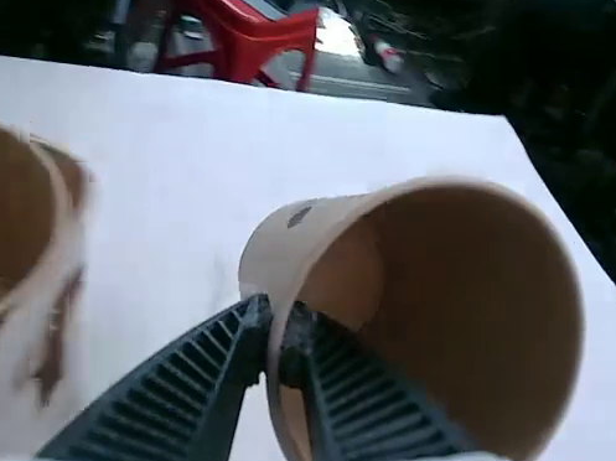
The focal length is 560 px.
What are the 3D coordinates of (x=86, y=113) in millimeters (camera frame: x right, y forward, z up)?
(-153, 379, 81)

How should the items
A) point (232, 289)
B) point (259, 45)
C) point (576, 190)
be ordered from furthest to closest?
point (576, 190)
point (259, 45)
point (232, 289)

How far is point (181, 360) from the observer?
106mm

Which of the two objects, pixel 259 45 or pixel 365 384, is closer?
pixel 365 384

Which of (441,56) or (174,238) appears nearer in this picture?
(174,238)

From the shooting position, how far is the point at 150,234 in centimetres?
34.2

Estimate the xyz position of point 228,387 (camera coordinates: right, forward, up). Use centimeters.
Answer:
(-1.5, 10.8, -3.0)

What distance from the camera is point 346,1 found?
2.078 m

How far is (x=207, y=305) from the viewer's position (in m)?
0.328

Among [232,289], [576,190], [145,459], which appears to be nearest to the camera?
[145,459]

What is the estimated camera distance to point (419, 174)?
45.9 cm

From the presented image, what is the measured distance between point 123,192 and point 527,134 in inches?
66.76

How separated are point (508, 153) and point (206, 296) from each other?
325 millimetres

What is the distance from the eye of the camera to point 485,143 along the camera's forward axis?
516mm

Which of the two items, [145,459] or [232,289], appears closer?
[145,459]

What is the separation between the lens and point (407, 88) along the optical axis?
1894mm

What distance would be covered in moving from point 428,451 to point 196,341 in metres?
0.049

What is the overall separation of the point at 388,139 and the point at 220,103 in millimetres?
143

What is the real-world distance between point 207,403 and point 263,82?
1.358 m

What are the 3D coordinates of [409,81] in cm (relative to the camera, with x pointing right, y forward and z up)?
(34.6, 192.4, 50.9)

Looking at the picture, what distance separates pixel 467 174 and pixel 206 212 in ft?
0.768

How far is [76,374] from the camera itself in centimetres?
28.1

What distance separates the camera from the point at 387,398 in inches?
3.81
